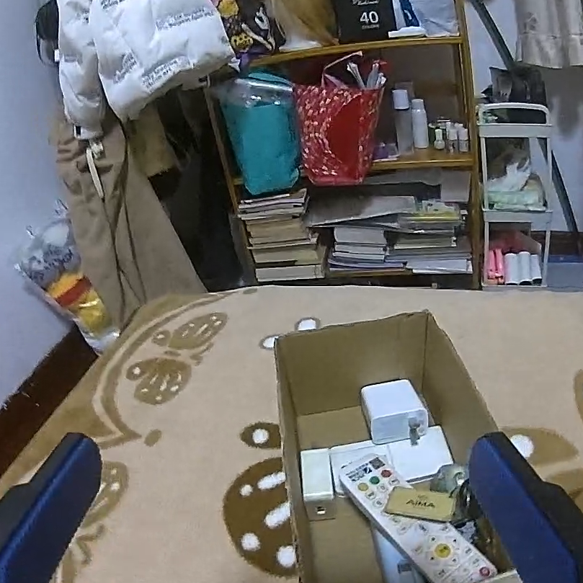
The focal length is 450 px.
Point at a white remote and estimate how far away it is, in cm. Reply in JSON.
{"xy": [437, 549], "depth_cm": 26.4}
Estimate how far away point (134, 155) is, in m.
1.128
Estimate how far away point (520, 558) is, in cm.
7.3
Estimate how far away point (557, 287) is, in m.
1.213
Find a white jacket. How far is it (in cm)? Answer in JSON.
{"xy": [141, 29], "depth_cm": 72.8}
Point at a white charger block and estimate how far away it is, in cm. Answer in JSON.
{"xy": [393, 409], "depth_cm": 38.0}
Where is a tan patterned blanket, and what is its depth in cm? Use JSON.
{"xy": [181, 530], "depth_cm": 36.1}
